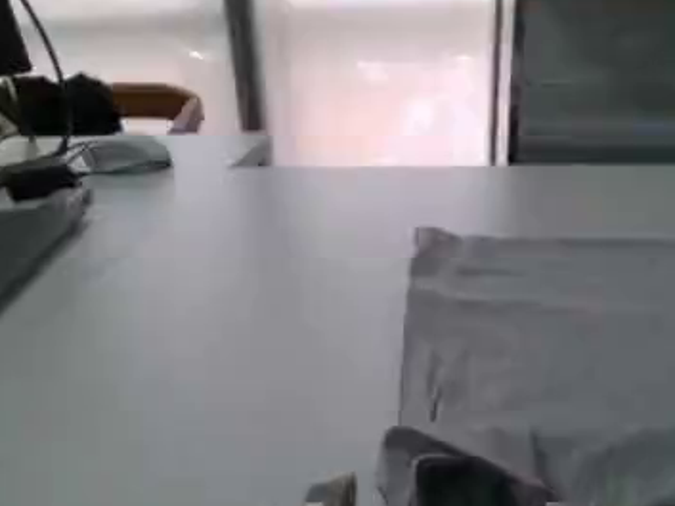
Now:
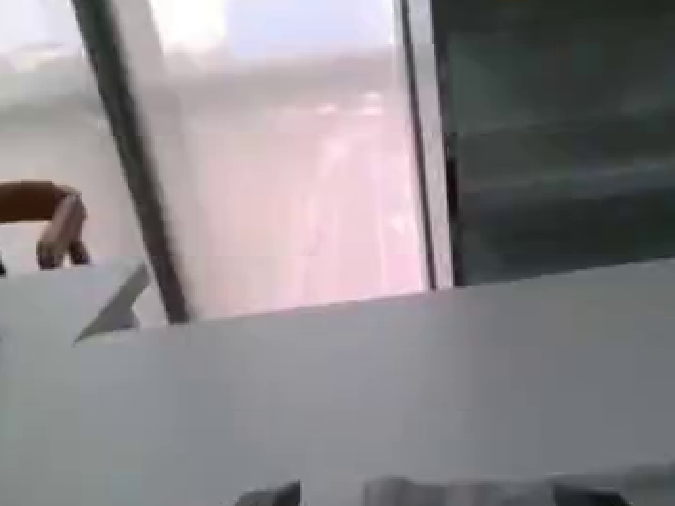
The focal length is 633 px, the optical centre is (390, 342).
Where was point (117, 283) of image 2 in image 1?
[251, 145]
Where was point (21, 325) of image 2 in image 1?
[185, 160]
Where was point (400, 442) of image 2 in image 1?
[438, 224]
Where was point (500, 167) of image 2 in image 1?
[558, 112]
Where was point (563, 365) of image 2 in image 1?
[549, 204]
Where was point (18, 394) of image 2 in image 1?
[195, 189]
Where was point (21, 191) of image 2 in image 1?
[153, 90]
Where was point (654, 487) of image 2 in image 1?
[577, 249]
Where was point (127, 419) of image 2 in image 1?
[269, 204]
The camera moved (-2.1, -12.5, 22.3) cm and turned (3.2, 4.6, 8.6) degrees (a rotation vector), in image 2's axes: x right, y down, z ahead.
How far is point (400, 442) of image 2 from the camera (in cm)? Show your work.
Match in image 1: (438, 224)
Lens distortion: small
With the camera's turn undone = (438, 224) rotated by (-3.2, -4.6, -8.6) degrees = (372, 258)
Shift in y = 258 - 442 = -184 px
Pixels from centre = 258 - 342 = -84 px
Depth = (focal length * move down - pixels from centre * move ahead) / shift = (633 * (-12.5) - (-84) * 22.3) / (-184) = (-7912.5 - (-1873.2)) / (-184) = -6039.3 / (-184) = 32.8 cm
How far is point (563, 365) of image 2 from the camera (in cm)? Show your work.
Match in image 1: (549, 204)
Lens distortion: small
With the camera's turn undone = (549, 204) rotated by (-3.2, -4.6, -8.6) degrees = (476, 225)
Shift in y = 225 - 365 = -140 px
Pixels from centre = 225 - 342 = -117 px
Depth = (focal length * move down - pixels from centre * move ahead) / shift = (633 * (-12.5) - (-117) * 22.3) / (-140) = (-7912.5 - (-2609.1)) / (-140) = -5303.4 / (-140) = 37.9 cm
